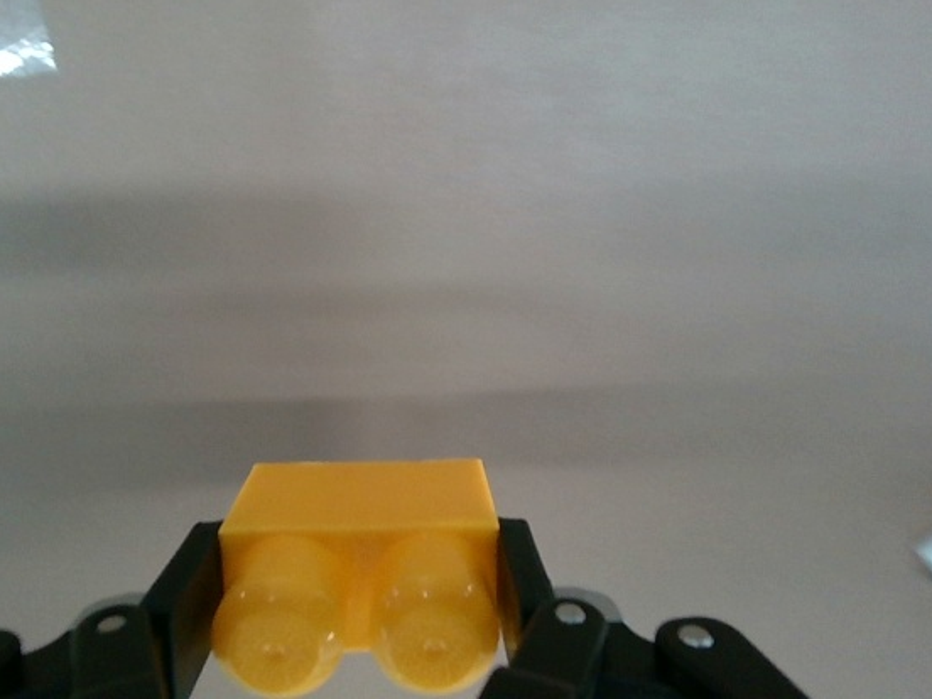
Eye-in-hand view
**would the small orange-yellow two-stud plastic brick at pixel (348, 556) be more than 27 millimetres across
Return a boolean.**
true

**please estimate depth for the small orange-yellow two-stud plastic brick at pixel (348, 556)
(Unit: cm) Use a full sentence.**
In camera coordinates, the small orange-yellow two-stud plastic brick at pixel (348, 556) has a depth of 14.3 centimetres.

